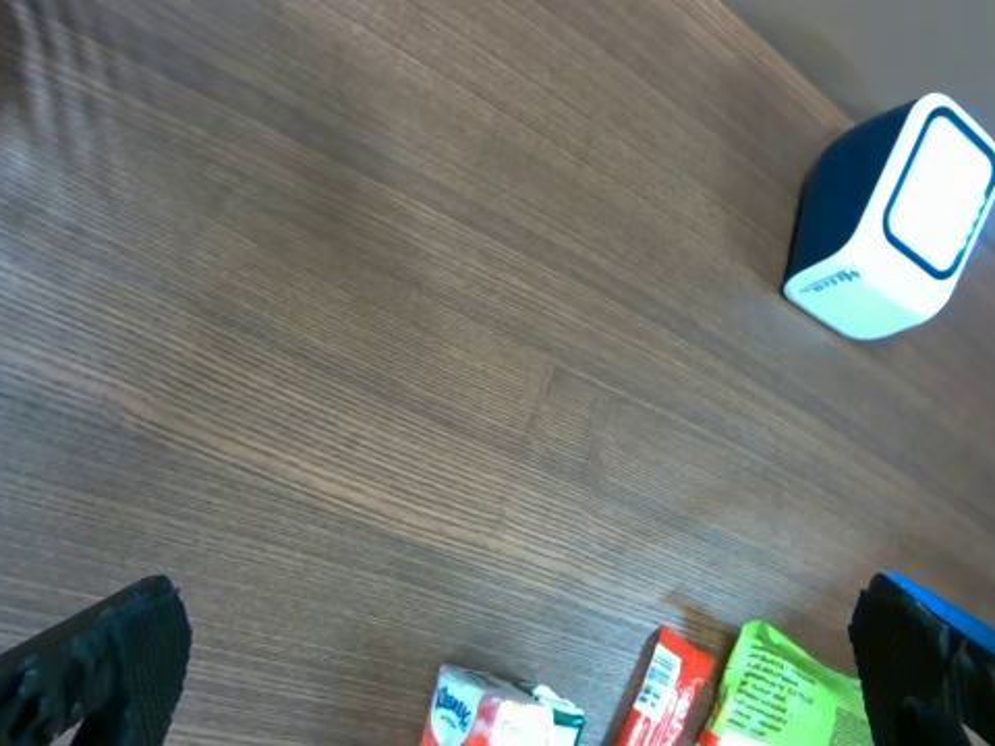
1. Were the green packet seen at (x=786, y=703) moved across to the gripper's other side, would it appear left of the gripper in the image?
Yes
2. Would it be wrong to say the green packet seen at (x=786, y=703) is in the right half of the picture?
No
